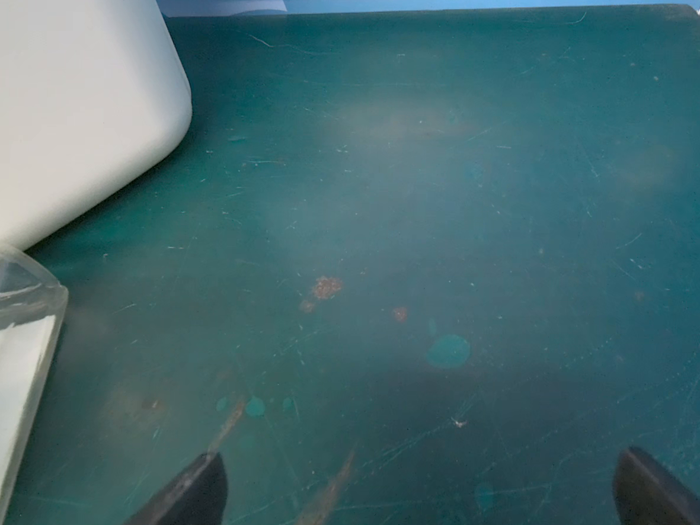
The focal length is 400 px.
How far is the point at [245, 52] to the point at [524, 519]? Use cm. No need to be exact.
about 37 cm
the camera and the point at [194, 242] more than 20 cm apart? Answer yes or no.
yes
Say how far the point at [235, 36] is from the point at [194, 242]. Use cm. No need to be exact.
about 23 cm
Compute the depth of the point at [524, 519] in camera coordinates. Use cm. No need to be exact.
about 14 cm
